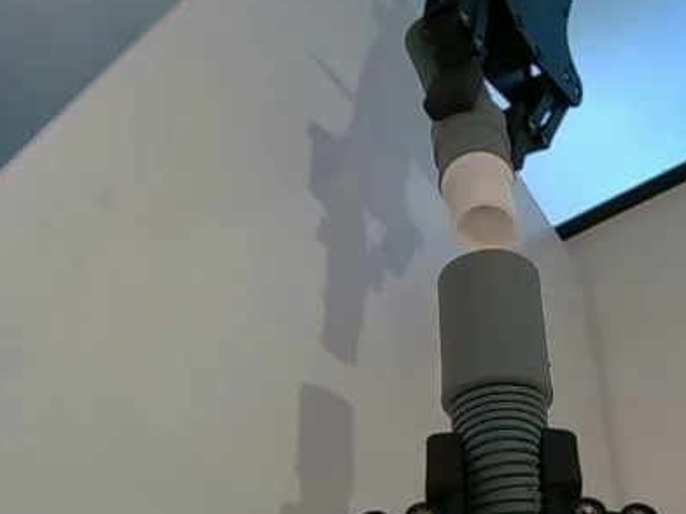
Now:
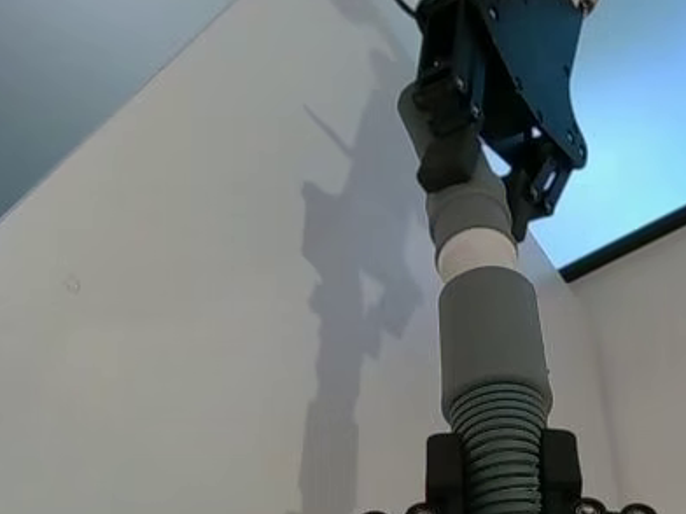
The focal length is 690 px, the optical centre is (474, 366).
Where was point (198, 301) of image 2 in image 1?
[214, 226]
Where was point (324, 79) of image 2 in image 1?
[328, 24]
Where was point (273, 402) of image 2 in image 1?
[284, 326]
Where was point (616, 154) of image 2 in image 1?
[610, 112]
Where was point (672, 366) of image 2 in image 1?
[666, 321]
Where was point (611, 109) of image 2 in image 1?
[610, 65]
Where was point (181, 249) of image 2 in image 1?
[197, 176]
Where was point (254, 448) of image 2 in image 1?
[267, 366]
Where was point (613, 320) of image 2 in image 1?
[608, 277]
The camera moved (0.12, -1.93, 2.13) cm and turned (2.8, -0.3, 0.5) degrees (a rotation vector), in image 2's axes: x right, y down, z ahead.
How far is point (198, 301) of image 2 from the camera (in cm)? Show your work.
Same point in image 1: (214, 226)
Lens distortion: small
Without the rotation = (214, 226) rotated by (-2.8, 0.3, -0.5) degrees = (219, 263)
Parallax in y = 263 − 301 = -38 px
Pixels from centre = 263 − 366 = -103 px
Depth = (focal length × move down − pixels from centre × move ahead) / parallax = (690 × (-1.93) − (-103) × 2.13) / (-38) = (-1331.7 − (-219.39)) / (-38) = -1112.31 / (-38) = 29.3 cm
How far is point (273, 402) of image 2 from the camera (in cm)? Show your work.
Same point in image 1: (284, 326)
Lens distortion: small
Without the rotation = (284, 326) rotated by (-2.8, 0.3, -0.5) degrees = (288, 361)
Parallax in y = 361 − 402 = -41 px
Pixels from centre = 361 − 366 = -5 px
Depth = (focal length × move down − pixels from centre × move ahead) / parallax = (690 × (-1.93) − (-5) × 2.13) / (-41) = (-1331.7 − (-10.65)) / (-41) = -1321.05 / (-41) = 32.2 cm
